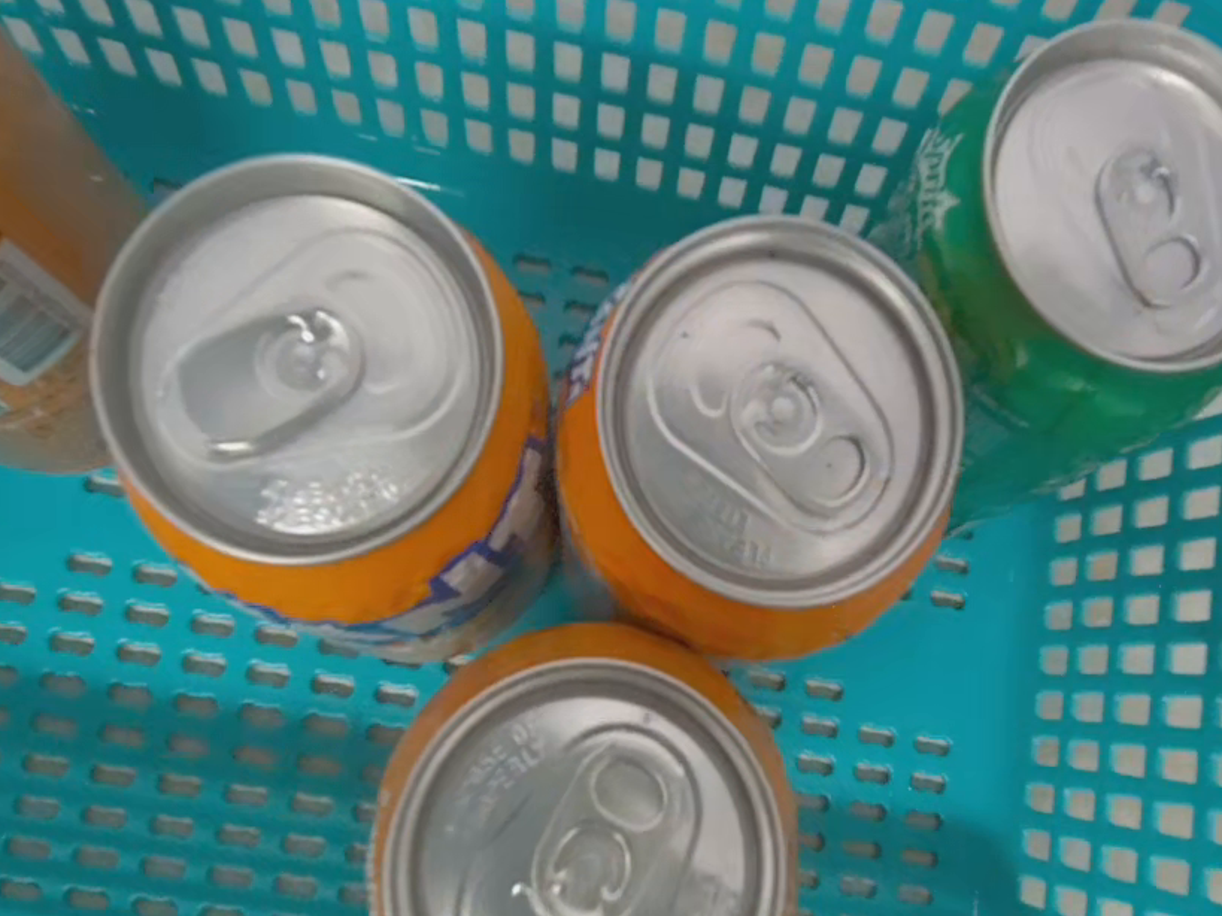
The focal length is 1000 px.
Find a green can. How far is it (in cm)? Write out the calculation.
Position in the image: (1100, 221)
Edges: (1006, 73), (1170, 429)
Span in pixels = √((1170 − 1006)² + (429 − 73)²) = 392 px
Physical span ≈ 6.1 cm
Depth = focal length × physical span ÷ span in pixels = 1000 × 6.1 ÷ 392 = 15.6 cm
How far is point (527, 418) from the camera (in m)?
0.15
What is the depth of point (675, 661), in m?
0.15
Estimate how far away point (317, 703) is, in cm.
24.2
